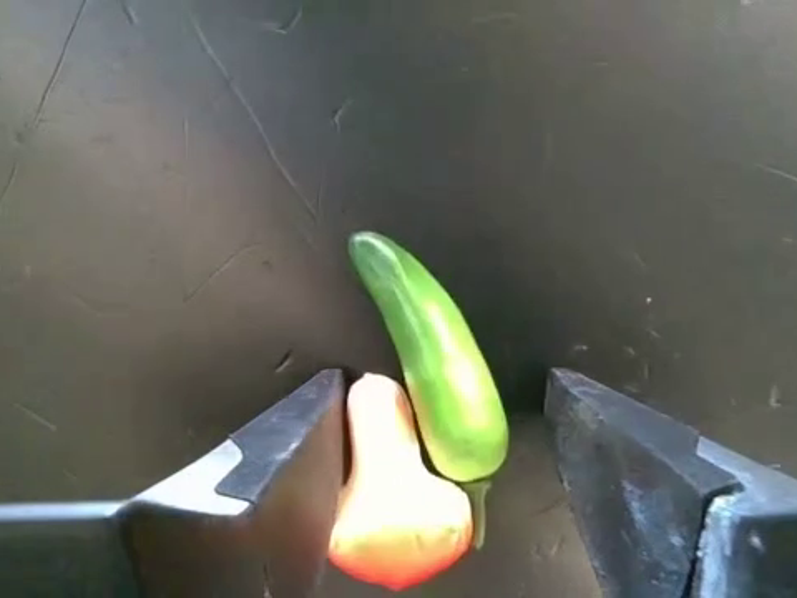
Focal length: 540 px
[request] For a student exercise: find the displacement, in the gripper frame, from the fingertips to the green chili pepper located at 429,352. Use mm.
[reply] To get to the green chili pepper located at 429,352: 5 mm left, 10 mm up and 1 mm back.
